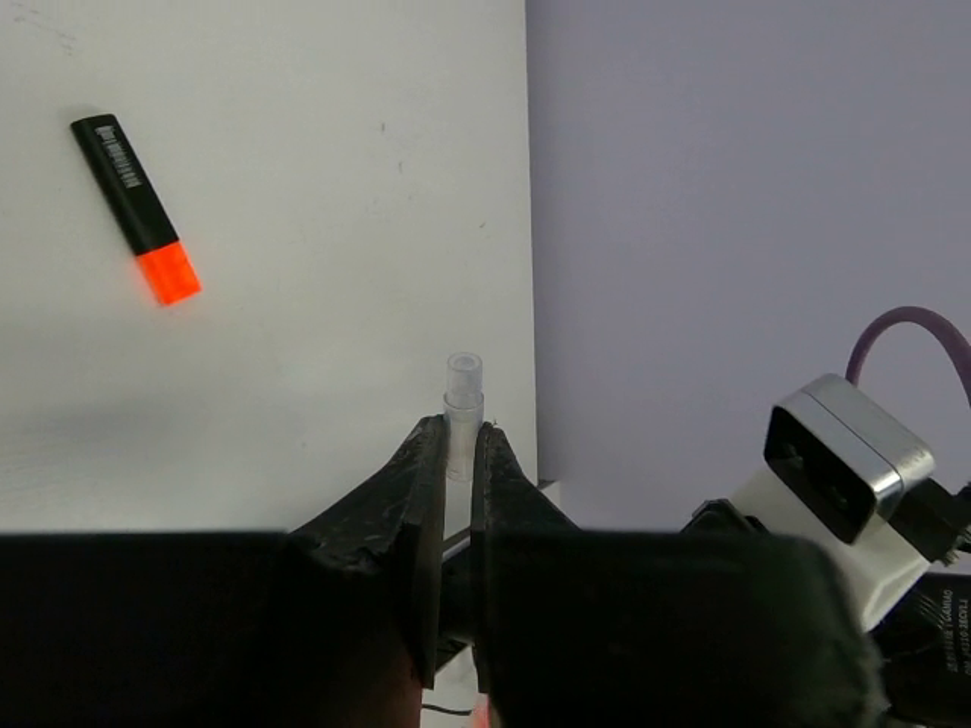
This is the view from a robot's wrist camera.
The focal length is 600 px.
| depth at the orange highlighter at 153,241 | 335 millimeters |
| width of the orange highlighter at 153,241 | 25 millimeters |
